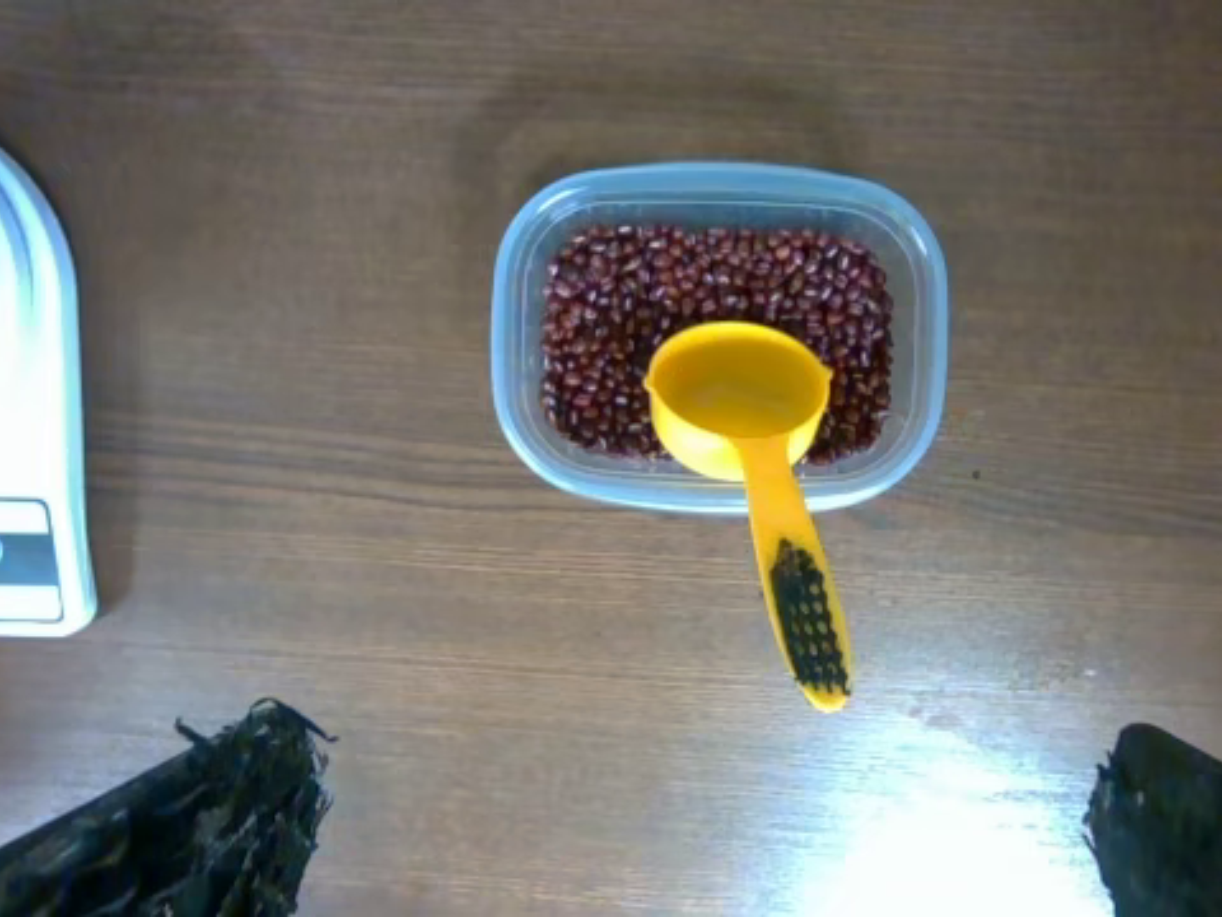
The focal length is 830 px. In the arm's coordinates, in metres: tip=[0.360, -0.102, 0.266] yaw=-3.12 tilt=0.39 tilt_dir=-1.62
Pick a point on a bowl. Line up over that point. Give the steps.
Bowl: pixel (698, 194)
Spot straight below the gripper: (701, 512)
Error right in the image ≈ -0.002 m
Error up in the image ≈ 0.120 m
Image right, in the arm's axes = (cos(yaw), sin(yaw)) = (cos(-3.12), sin(-3.12)) = (-1.000, -0.022)
Image up, in the arm's axes = (-sin(yaw), cos(yaw)) = (0.022, -1.000)
Move = error right * image right + error up * image up = -0.002 * (-1.000, -0.022) + 0.120 * (0.022, -1.000) = (0.005, -0.120) m
Target = tip + move = (0.360, -0.102) + (0.005, -0.120) = (0.365, -0.222) m
Length of the move = sqrt(0.005^2 + (-0.120)^2) = 0.120 m
Already lined up (within 0.02 m)? 0.120 >= 0.02, so no
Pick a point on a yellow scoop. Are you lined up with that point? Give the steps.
Yellow scoop: pixel (737, 383)
Spot straight below the gripper: (701, 512)
Error right in the image ≈ 0.012 m
Error up in the image ≈ 0.053 m
Image right, in the arm's axes = (cos(yaw), sin(yaw)) = (cos(-3.12), sin(-3.12)) = (-1.000, -0.022)
Image up, in the arm's axes = (-sin(yaw), cos(yaw)) = (0.022, -1.000)
Move = error right * image right + error up * image up = 0.012 * (-1.000, -0.022) + 0.053 * (0.022, -1.000) = (-0.011, -0.053) m
Target = tip + move = (0.360, -0.102) + (-0.011, -0.053) = (0.349, -0.155) m
Length of the move = sqrt((-0.011)^2 + (-0.053)^2) = 0.054 m
Lined up (within 0.02 m)? 0.054 >= 0.02, so no
